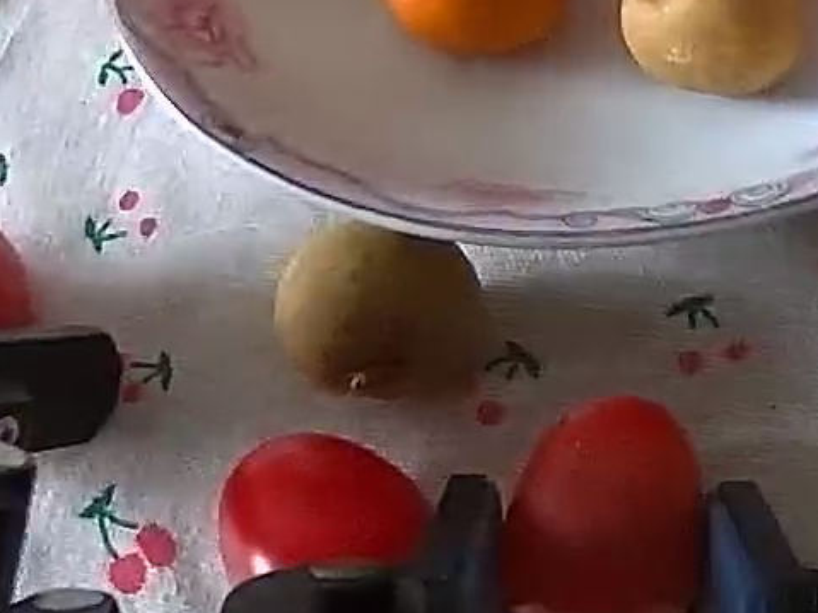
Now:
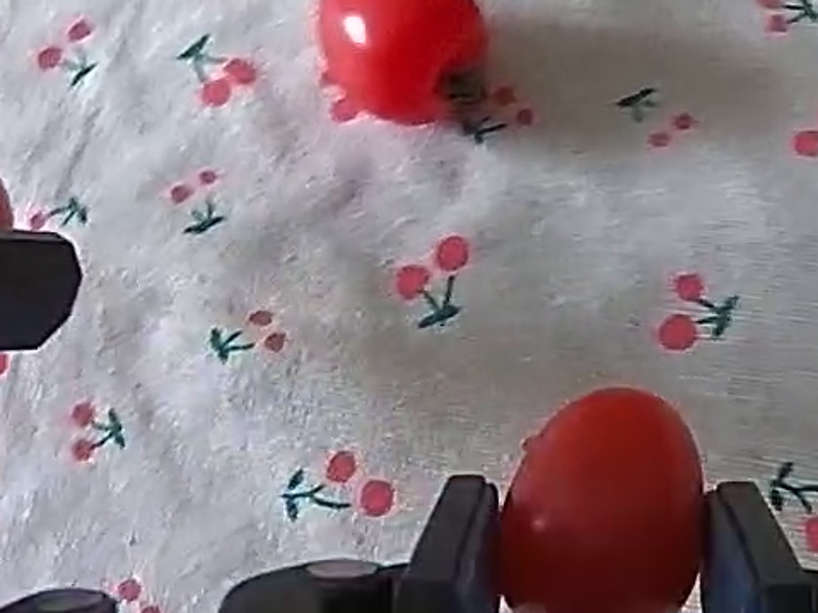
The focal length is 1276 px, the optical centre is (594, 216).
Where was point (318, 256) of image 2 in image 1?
out of view
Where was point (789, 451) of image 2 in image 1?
out of view
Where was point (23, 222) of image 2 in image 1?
out of view
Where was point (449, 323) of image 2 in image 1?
out of view
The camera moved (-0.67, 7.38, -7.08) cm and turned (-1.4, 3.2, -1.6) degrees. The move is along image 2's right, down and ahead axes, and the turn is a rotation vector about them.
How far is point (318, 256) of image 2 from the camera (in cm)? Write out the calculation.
Match in image 1: out of view, so can't triangulate
Depth ≈ 23.0 cm
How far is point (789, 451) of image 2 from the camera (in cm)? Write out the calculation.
Match in image 1: out of view, so can't triangulate
Depth ≈ 20.6 cm
